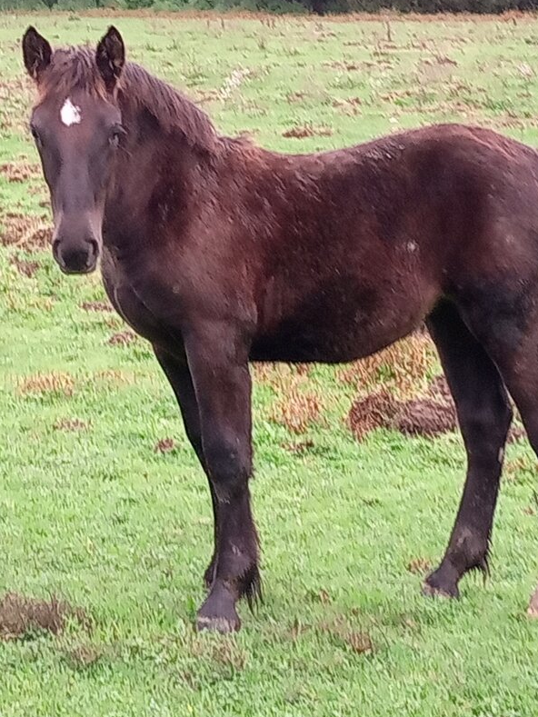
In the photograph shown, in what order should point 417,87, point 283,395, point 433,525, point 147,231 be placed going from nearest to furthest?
point 147,231
point 433,525
point 283,395
point 417,87

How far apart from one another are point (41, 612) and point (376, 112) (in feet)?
50.0

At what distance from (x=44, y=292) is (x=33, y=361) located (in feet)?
6.50

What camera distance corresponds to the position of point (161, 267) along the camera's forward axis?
5.40 m

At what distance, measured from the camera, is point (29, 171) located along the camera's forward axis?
16.6 metres

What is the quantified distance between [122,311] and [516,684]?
2.43 m

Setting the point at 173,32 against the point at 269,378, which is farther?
the point at 173,32

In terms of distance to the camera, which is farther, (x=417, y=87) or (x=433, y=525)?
(x=417, y=87)

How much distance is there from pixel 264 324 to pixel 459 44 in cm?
2443

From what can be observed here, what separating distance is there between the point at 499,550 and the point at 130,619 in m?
2.07

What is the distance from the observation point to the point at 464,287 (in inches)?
223

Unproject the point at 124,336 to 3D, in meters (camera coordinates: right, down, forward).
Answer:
(-1.27, -0.19, 10.56)

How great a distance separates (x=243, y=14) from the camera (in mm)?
45184

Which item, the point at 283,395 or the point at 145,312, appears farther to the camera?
the point at 283,395

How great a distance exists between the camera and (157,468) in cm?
774

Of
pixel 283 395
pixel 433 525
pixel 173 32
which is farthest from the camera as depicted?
pixel 173 32

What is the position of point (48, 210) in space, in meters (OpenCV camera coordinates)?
(-2.72, -1.83, 14.71)

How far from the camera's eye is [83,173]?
498 centimetres

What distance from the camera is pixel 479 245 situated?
5609 mm

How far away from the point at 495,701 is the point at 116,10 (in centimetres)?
4765

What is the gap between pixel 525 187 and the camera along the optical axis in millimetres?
5666

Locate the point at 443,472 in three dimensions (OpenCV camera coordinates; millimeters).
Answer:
(1122, 727, 7639)

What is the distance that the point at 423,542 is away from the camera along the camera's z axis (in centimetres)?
655
